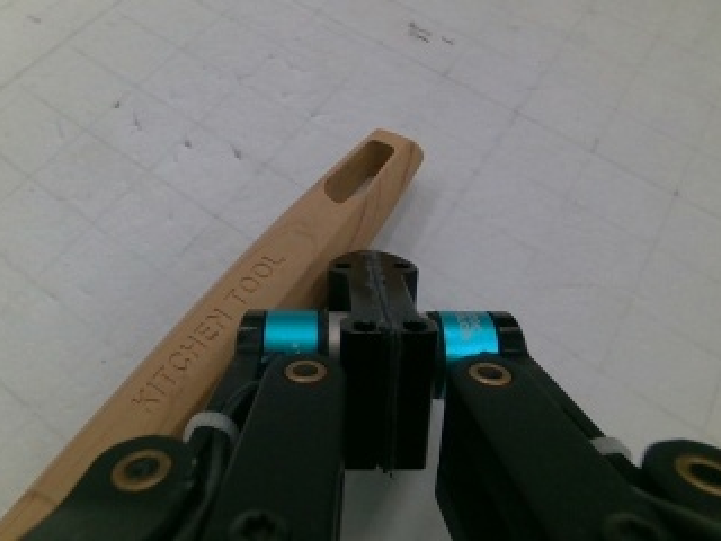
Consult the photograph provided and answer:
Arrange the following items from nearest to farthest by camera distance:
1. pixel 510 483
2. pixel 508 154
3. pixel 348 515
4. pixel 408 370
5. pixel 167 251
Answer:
1. pixel 510 483
2. pixel 408 370
3. pixel 348 515
4. pixel 167 251
5. pixel 508 154

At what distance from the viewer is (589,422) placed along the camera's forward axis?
6.6 centimetres

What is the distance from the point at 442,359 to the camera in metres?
0.08

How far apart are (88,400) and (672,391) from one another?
12.9cm

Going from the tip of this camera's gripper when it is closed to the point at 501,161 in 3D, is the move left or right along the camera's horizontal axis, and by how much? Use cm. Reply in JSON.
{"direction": "right", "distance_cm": 3.9}

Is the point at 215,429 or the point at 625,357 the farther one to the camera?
the point at 625,357

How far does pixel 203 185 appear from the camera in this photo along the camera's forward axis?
0.413 feet

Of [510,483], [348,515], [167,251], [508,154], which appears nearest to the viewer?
[510,483]

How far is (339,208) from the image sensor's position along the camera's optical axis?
9.9 centimetres

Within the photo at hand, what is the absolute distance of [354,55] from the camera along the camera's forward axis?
0.15 metres

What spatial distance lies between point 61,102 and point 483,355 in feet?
0.44

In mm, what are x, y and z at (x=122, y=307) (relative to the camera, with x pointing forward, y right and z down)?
(109, -55, 9)

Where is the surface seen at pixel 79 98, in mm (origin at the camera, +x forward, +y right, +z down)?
(134, -81, -50)

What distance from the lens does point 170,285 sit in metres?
0.11

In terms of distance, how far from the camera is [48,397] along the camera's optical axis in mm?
99

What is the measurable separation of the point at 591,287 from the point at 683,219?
37 mm

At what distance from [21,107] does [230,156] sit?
63mm

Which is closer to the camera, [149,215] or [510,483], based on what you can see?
[510,483]

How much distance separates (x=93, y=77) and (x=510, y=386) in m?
0.14

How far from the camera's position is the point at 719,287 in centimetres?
12.9

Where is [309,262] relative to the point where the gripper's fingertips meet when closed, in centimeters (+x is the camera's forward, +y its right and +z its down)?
(-2.1, -1.0, -0.9)

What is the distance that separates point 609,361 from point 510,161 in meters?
0.06

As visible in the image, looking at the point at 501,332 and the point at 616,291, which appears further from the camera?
the point at 616,291

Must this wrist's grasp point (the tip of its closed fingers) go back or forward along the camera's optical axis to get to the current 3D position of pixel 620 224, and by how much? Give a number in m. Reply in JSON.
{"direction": "forward", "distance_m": 0.021}

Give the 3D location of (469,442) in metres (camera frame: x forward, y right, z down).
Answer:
(0.063, 0.014, 0.022)

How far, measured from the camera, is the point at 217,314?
87mm

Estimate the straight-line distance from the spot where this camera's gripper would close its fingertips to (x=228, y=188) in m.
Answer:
0.05
